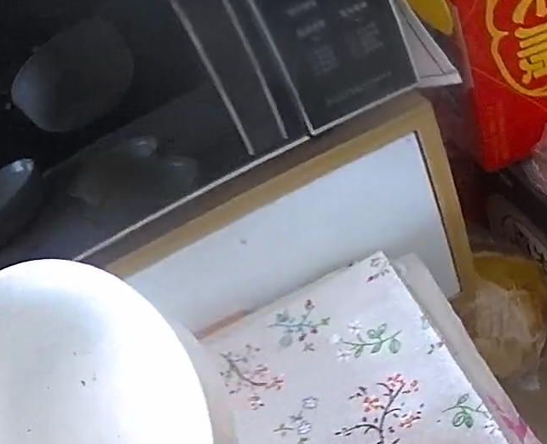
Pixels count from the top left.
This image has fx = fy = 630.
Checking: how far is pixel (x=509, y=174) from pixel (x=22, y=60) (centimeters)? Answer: Somewhere around 47.8 cm.
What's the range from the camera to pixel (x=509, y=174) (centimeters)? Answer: I'd estimate 61.8 cm.
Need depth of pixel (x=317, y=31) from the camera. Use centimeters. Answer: Approximately 34.4 cm.
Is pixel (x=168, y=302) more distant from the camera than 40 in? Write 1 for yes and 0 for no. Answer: 0
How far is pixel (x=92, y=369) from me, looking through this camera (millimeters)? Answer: 172 mm from the camera.
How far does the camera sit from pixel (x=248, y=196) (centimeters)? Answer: Close to 44.1 cm.
